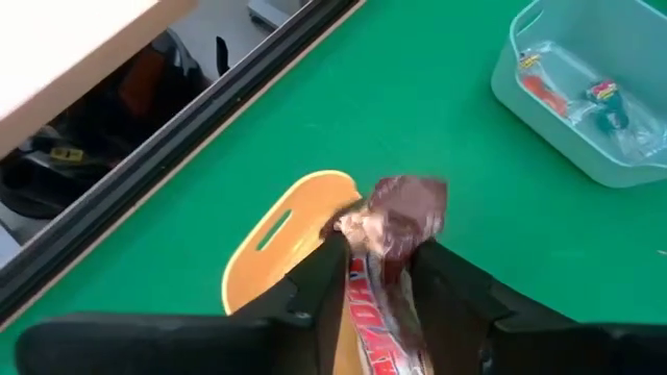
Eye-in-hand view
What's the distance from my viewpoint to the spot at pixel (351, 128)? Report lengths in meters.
0.279 m
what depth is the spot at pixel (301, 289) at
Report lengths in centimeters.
6.8 cm
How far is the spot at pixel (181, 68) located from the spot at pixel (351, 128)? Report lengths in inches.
27.6 in
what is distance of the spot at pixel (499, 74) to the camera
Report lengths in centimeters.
26.6 cm
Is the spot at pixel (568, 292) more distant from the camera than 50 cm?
No
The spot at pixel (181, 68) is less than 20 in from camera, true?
No
